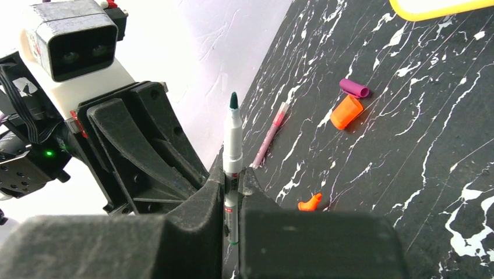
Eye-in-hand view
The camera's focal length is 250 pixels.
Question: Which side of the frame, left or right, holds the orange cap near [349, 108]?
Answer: Right

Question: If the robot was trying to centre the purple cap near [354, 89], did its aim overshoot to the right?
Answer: No

